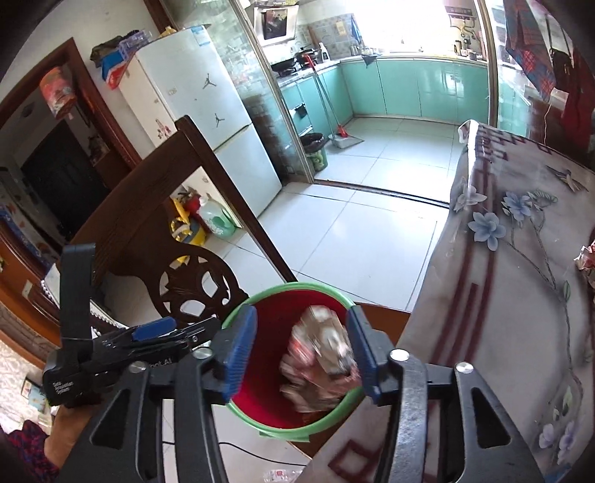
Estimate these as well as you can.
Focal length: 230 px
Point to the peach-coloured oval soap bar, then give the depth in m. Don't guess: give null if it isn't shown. null
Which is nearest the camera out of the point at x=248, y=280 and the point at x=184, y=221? The point at x=248, y=280
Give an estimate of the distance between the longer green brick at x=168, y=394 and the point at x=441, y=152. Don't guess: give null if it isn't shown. null
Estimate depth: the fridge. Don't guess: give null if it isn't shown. About 1.13 m
